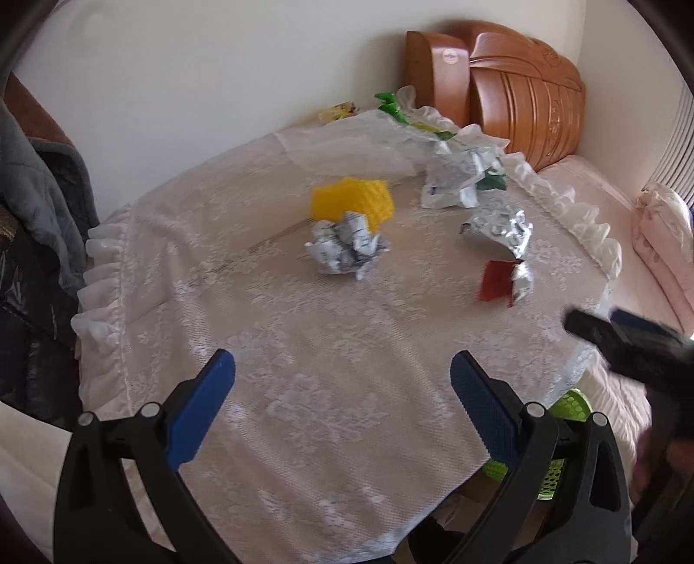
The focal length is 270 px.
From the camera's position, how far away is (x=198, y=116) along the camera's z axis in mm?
360

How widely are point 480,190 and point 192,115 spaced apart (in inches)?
19.32

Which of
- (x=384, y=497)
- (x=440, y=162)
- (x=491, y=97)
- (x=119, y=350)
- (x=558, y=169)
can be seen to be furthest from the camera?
(x=558, y=169)

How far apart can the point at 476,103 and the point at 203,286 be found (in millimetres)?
680

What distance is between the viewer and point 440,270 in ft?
0.83

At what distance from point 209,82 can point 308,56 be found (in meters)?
0.19

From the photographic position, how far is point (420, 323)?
224 mm

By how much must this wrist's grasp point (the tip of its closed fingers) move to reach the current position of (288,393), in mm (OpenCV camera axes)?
(-42, 53, 65)

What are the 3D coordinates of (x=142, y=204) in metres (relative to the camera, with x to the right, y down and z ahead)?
(-0.360, -0.140, 0.370)

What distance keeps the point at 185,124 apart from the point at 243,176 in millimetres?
178

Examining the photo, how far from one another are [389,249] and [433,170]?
131 millimetres

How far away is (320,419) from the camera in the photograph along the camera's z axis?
184mm

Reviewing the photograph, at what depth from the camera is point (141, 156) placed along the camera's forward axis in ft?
1.13

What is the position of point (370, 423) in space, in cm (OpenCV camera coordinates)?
(2.1, 10.6, 18.0)

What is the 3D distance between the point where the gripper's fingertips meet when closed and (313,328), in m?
0.10

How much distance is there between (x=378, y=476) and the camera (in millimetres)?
156

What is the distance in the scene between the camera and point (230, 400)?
0.628 ft

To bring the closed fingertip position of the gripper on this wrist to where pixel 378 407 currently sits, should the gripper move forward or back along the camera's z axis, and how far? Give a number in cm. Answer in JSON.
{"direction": "forward", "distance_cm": 5.6}

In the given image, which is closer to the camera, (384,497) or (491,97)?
(384,497)

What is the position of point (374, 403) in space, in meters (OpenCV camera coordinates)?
(0.025, 0.093, 0.189)

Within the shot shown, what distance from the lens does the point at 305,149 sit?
1.042 ft

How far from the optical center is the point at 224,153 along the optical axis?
0.43 m

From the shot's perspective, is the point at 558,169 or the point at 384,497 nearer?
the point at 384,497

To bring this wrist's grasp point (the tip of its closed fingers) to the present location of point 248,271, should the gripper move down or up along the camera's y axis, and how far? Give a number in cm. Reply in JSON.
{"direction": "up", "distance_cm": 4.6}

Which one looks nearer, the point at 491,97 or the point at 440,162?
the point at 440,162

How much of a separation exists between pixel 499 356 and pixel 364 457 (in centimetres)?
14.2

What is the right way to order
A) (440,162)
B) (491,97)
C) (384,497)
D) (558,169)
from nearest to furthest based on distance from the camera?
(384,497) < (440,162) < (491,97) < (558,169)
